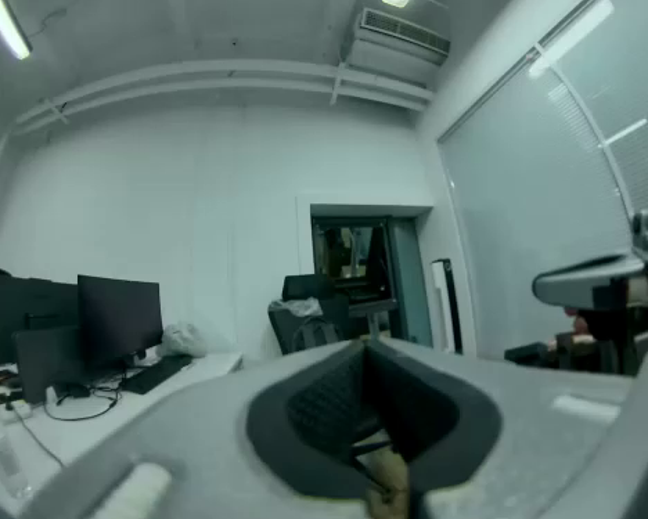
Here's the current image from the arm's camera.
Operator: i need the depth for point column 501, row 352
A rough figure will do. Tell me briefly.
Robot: Maybe 1.1 metres.
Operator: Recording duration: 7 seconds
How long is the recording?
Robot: 7 seconds
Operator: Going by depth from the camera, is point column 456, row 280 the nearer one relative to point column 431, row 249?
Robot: Yep.
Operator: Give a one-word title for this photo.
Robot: Office
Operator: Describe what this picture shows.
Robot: A wide-angle view of a pale-walled office with dark monitors on a white desk at the left, a dark chair near a doorway, and large frosted-looking panels on the right.
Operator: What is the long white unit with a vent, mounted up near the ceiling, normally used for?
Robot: Cooling or heating the room
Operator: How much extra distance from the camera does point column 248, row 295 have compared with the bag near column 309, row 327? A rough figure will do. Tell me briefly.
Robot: Point column 248, row 295 is farther by 0.3 metres.
